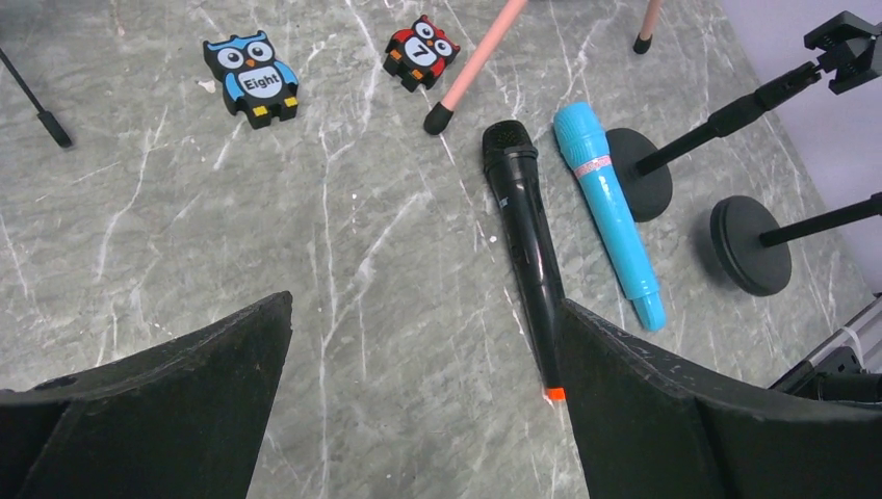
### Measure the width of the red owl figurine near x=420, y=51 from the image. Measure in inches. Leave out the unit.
2.1

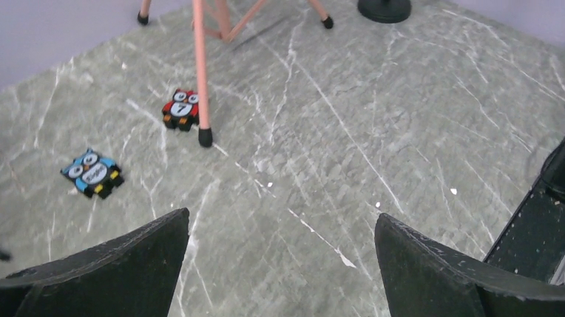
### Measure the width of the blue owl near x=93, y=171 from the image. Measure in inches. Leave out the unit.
2.1

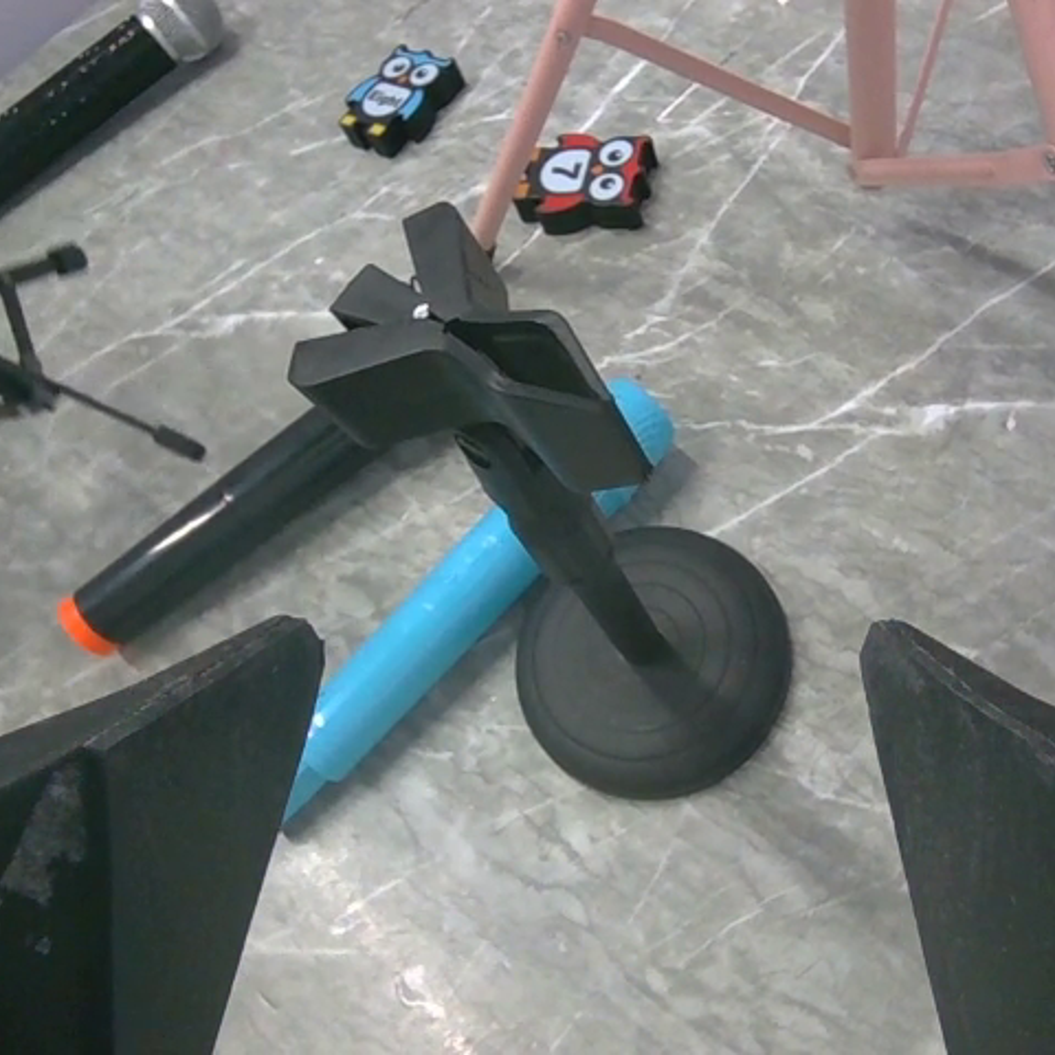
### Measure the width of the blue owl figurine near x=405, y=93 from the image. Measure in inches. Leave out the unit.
2.9

